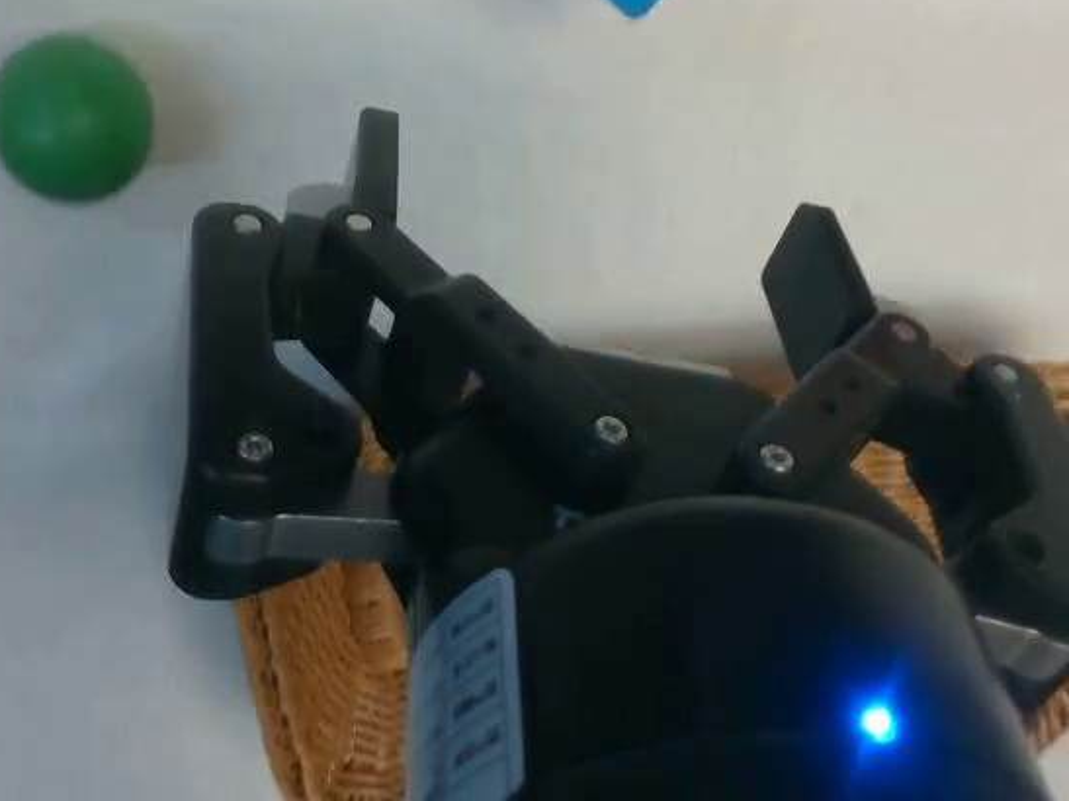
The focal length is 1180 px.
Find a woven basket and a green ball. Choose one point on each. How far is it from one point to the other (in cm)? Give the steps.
Woven basket: pixel (323, 635), depth: about 43.5 cm
Green ball: pixel (73, 106), depth: about 30.3 cm
Difference in the image plane: about 17.3 cm
Depth difference = 43.5 - 30.3 = 13.2 cm
Total distance = sqrt(difference in the image plane^2 + depth difference^2) = sqrt(17.3^2 + 13.2^2) = 21.8 cm
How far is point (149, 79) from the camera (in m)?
0.340
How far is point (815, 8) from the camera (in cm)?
34.3
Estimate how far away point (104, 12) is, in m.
0.328
